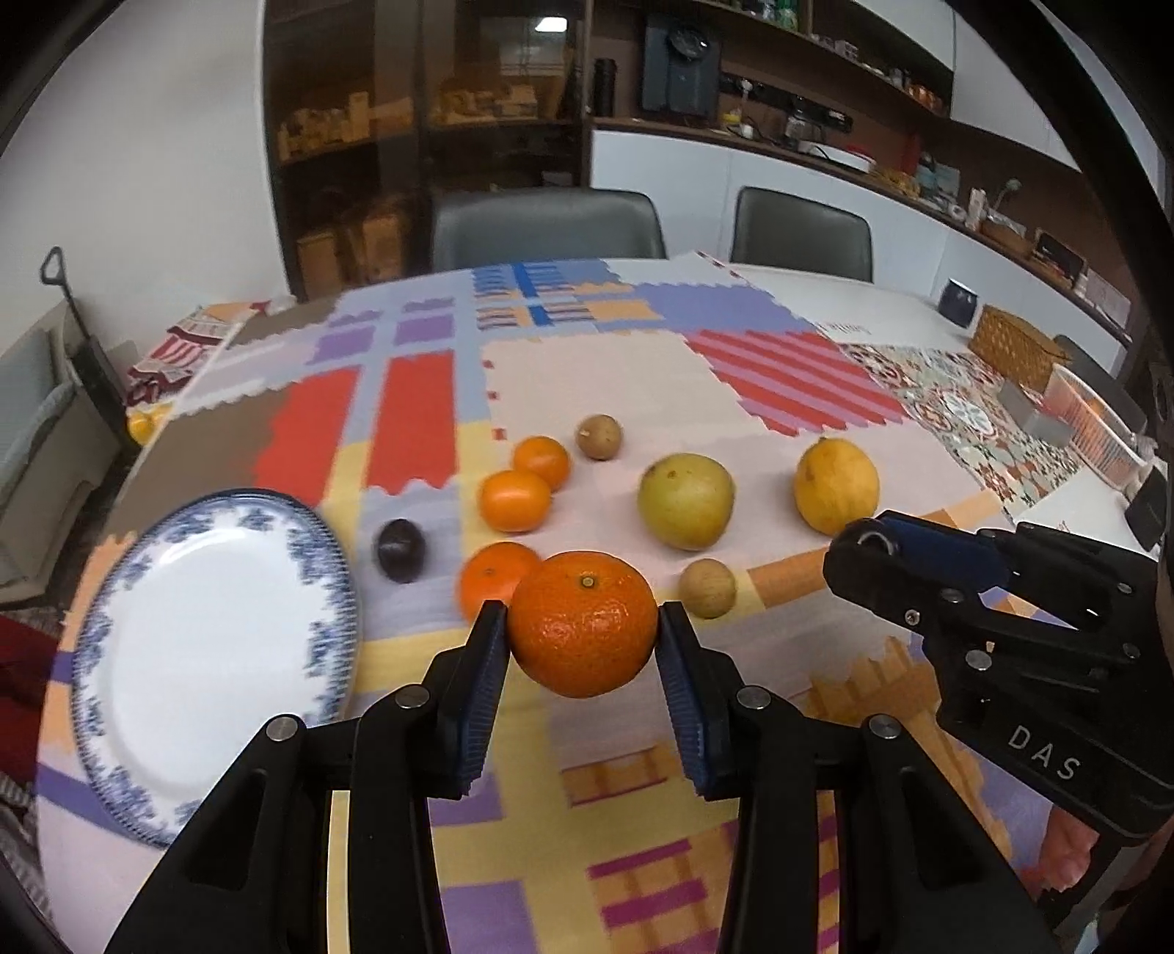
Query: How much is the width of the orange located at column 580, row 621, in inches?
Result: Something like 1.5 inches.
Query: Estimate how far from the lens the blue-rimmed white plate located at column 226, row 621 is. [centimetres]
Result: It's roughly 17.9 centimetres from the lens.
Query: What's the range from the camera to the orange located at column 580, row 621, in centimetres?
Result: 10.3 centimetres, roughly.
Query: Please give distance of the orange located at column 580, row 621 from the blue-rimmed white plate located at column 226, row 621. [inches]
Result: roughly 8.2 inches
